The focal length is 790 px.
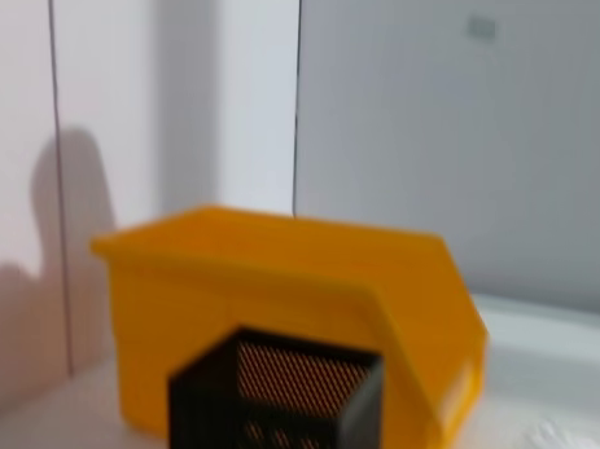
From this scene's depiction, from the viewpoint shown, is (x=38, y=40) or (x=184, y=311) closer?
(x=184, y=311)

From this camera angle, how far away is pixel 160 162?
66.9cm

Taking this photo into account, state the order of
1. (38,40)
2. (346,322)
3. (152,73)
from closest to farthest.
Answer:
1. (346,322)
2. (38,40)
3. (152,73)

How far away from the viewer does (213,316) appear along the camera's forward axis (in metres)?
0.452

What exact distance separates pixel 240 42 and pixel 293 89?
137 millimetres

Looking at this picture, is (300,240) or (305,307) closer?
(305,307)

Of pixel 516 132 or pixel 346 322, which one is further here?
pixel 516 132

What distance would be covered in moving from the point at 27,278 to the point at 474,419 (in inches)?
12.52

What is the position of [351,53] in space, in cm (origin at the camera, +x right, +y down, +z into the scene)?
(5.6, -18.7, 88.0)

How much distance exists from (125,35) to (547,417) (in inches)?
16.29

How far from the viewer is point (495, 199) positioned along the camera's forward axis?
84.8 cm

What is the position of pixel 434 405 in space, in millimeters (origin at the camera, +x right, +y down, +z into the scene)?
(69, 93, 405)

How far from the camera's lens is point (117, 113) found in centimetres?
60.8

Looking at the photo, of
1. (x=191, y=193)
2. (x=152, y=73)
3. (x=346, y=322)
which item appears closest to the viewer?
(x=346, y=322)

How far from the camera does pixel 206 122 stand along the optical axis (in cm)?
73.5

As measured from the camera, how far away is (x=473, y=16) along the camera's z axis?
2.712 ft

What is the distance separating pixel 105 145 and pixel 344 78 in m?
0.365

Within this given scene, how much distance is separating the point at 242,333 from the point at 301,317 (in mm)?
65

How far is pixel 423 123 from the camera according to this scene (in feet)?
2.834

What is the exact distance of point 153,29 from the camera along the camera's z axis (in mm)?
640

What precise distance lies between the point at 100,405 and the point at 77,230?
0.130 meters

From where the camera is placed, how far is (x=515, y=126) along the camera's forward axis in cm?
82.9

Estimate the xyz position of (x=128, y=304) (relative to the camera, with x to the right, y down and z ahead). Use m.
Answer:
(-0.104, 0.049, 0.476)
